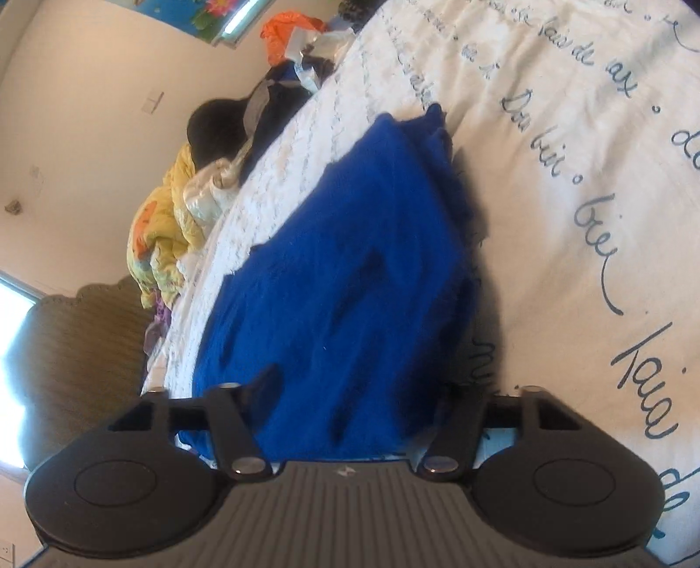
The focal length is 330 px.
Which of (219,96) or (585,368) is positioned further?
(219,96)

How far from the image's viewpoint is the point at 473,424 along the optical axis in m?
0.07

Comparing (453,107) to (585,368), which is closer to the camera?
(585,368)

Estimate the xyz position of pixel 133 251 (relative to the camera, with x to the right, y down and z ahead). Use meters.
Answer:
(-0.769, -0.149, 0.992)

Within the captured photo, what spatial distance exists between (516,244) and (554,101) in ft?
0.32

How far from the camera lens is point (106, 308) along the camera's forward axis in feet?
5.16

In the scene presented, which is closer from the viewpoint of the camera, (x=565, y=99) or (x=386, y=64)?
(x=565, y=99)

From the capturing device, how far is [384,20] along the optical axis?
17.66 inches

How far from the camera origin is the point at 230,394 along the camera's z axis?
3.57 inches

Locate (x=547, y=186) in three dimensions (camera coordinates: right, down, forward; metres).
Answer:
(0.098, -0.052, 0.132)

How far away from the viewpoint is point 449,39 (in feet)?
0.81

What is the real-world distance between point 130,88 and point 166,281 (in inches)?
66.10

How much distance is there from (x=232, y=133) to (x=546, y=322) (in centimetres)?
109.5

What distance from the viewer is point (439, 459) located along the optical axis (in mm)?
58

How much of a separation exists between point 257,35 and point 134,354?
2.15m

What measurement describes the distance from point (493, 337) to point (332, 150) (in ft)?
1.06

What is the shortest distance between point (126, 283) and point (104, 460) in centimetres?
229.9

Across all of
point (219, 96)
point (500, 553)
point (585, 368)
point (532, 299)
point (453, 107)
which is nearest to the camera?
point (500, 553)

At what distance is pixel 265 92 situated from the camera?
0.92m

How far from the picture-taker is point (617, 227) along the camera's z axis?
0.10 meters

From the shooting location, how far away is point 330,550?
36 mm

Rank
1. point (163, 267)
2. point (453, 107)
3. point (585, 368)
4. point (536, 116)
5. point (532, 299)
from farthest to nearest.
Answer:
1. point (163, 267)
2. point (453, 107)
3. point (536, 116)
4. point (532, 299)
5. point (585, 368)

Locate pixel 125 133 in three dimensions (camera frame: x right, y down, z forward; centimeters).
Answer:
(-153.8, -110.9, 168.7)
